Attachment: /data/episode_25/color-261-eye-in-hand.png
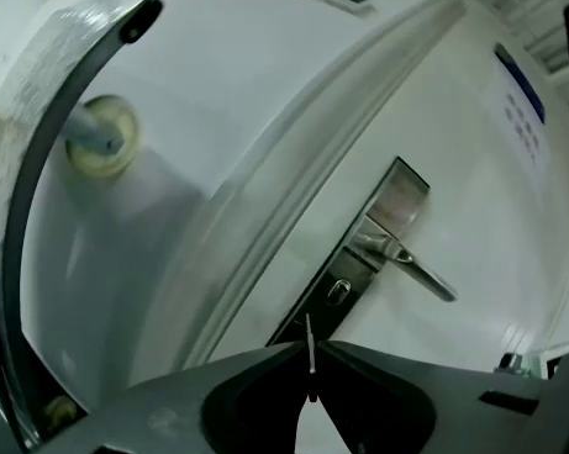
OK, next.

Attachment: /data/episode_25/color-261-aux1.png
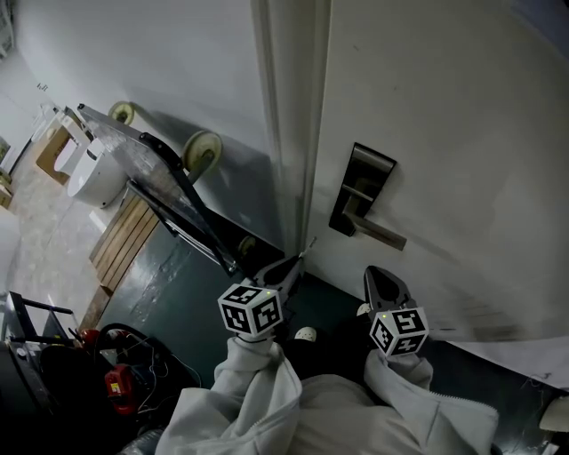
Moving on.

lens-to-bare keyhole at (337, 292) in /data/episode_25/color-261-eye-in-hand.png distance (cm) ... 21.7
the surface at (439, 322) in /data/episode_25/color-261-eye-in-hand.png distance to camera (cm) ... 22.4
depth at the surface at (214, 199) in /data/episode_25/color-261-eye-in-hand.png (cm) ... 24.3
